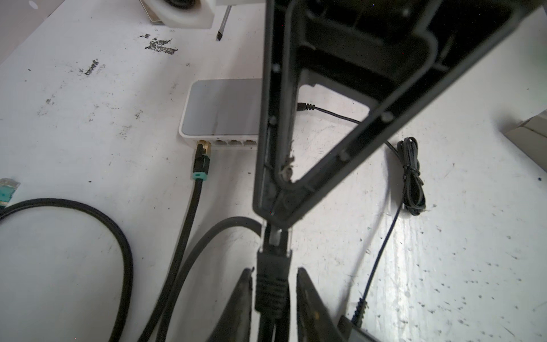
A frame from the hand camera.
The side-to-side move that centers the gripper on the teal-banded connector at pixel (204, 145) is 6.2 cm left.
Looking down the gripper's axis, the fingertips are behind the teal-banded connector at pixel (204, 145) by 10.9 cm.
